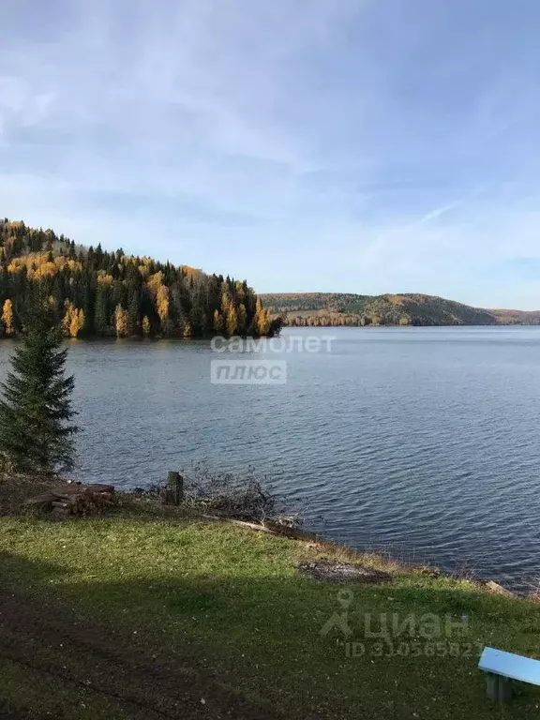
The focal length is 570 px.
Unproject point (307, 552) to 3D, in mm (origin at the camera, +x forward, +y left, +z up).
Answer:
(15977, -1042, -5421)

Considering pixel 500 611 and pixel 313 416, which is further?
pixel 313 416

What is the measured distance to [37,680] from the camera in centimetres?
859

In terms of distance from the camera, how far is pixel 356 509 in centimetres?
2402

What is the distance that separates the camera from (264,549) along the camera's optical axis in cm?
1582

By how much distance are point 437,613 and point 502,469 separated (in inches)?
804

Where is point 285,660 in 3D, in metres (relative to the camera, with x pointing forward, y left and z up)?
(9.62, -0.26, -5.09)

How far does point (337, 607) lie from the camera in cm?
1184

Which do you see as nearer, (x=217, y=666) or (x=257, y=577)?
(x=217, y=666)

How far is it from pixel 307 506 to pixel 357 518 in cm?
241

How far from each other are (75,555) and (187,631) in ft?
16.5

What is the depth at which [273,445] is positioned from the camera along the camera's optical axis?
1374 inches

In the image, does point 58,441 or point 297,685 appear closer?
point 297,685

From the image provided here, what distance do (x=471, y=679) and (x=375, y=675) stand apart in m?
1.57

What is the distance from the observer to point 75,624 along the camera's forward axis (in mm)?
10453

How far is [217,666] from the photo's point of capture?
9297 mm

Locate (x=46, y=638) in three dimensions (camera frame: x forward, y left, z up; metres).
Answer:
(9.88, 3.89, -4.85)

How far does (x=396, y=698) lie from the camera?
28.6 feet

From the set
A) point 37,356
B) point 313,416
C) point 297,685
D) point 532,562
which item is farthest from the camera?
point 313,416

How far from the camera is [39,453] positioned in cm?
2523

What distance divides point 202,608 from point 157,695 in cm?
308

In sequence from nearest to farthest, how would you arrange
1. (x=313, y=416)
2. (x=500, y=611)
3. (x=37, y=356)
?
(x=500, y=611) → (x=37, y=356) → (x=313, y=416)

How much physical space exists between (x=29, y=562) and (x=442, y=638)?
9428 millimetres
